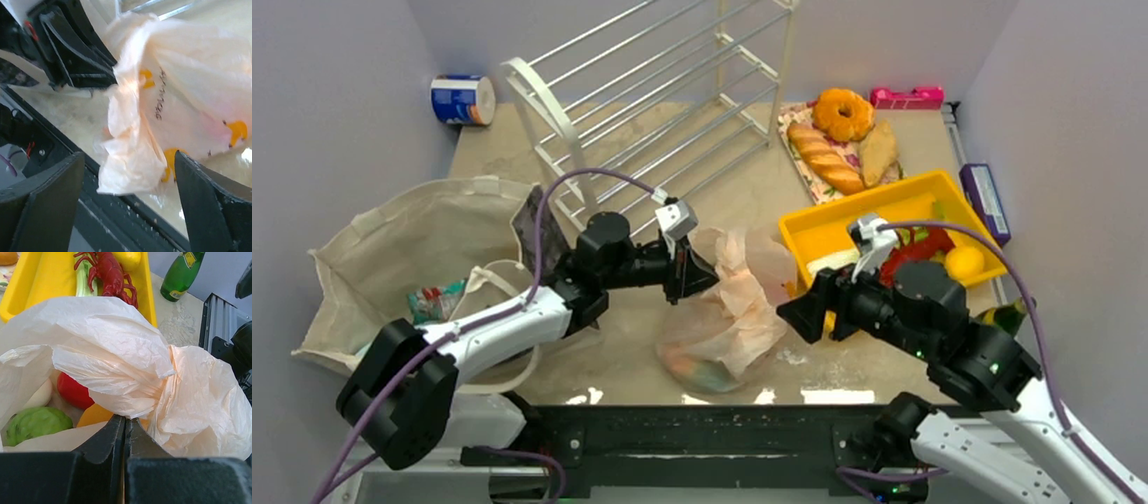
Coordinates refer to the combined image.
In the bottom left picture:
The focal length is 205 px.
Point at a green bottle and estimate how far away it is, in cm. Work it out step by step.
Location: (181, 274)
Opposite edges: (170, 267), (194, 280)
Span in pixels = √((194 - 170)² + (280 - 267)²) = 27 px
Physical span ≈ 6.7 cm
Depth = focal length · physical span / span in pixels = 205 · 6.7 / 27 = 50.9 cm
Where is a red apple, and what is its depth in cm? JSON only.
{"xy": [74, 391], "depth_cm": 28.0}
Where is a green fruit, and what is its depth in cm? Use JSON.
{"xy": [35, 424], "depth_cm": 21.6}
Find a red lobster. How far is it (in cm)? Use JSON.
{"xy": [109, 273], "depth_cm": 41.2}
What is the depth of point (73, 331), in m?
0.111
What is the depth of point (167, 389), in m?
0.125
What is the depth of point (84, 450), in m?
0.076
